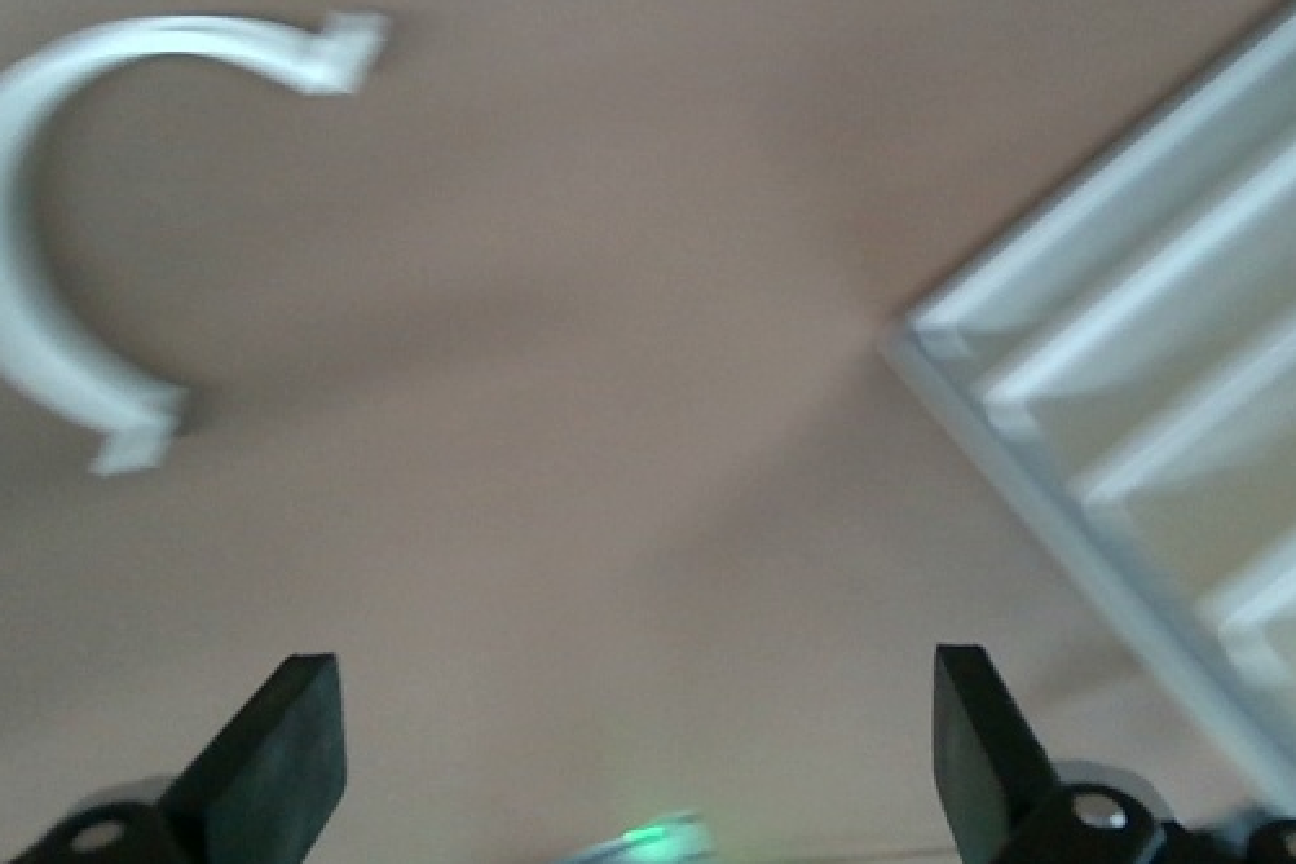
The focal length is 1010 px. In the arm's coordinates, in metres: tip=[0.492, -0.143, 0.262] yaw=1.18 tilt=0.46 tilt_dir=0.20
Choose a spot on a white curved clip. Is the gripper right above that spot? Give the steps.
White curved clip: pixel (6, 306)
Spot straight below the gripper: (496, 153)
Error right in the image ≈ -0.180 m
Error up in the image ≈ -0.032 m
Image right, in the arm's axes = (cos(yaw), sin(yaw)) = (cos(1.18), sin(1.18)) = (0.381, 0.925)
Image up, in the arm's axes = (-sin(yaw), cos(yaw)) = (-0.925, 0.381)
Move = error right × image right + error up × image up = -0.180 × (0.381, 0.925) + (-0.032) × (-0.925, 0.381) = (-0.039, -0.179) m
Goal = tip + move = (0.492, -0.143) + (-0.039, -0.179) = (0.453, -0.322) m
Distance to move = √((-0.039)² + (-0.179)²) = 0.183 m
Lined up (within 0.02 m)? 0.183 ≥ 0.02, so no
